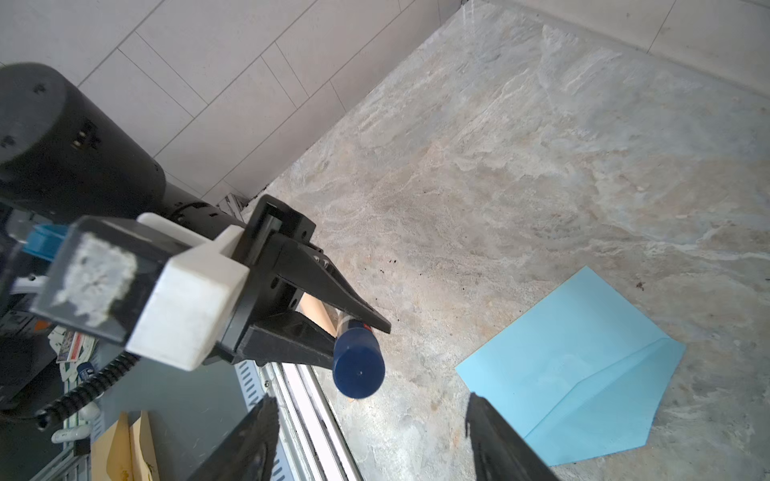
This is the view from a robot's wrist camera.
If the arm was aimed at the light blue envelope but stopped at the small dark blue cap at pixel (359, 364), on which side of its target did it miss, right or left? left
If we want the small dark blue cap at pixel (359, 364) and the light blue envelope less likely to touch, which way should the light blue envelope be nudged sideways in the picture, left or right? right
Suppose a leash fixed at the camera lets a toy go as far as the light blue envelope at most. Could the toy get to the small dark blue cap at pixel (359, 364)? yes
